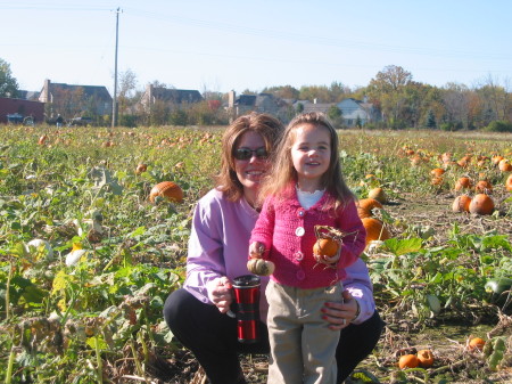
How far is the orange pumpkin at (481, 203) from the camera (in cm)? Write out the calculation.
Edge pixels: (468, 206), (494, 206)
Real size ≈ 24.2 cm
Size in the image = 494 − 468 = 26 px
Focal length ≈ 660 px
Distance from the camera = focal length × real size / size in the image = 660 × 24.2 / 26 = 614.3 cm
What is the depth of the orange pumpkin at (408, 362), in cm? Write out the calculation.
Edge pixels: (398, 362), (419, 362)
Real size ≈ 9.0 cm
Size in the image = 419 − 398 = 21 px
Distance from the camera = focal length × real size / size in the image = 660 × 9.0 / 21 = 282.9 cm
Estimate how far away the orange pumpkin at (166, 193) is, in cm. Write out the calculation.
Edge pixels: (149, 193), (183, 194)
Real size ≈ 32.9 cm
Size in the image = √((183 − 149)² + (194 − 193)²) = 34 px
Distance from the camera = focal length × real size / size in the image = 660 × 32.9 / 34 = 638.6 cm
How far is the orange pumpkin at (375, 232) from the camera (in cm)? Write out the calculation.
Edge pixels: (364, 217), (370, 243)
Real size ≈ 18.1 cm
Size in the image = √((370 − 364)² + (243 − 217)²) = 27 px
Distance from the camera = focal length × real size / size in the image = 660 × 18.1 / 27 = 442.4 cm
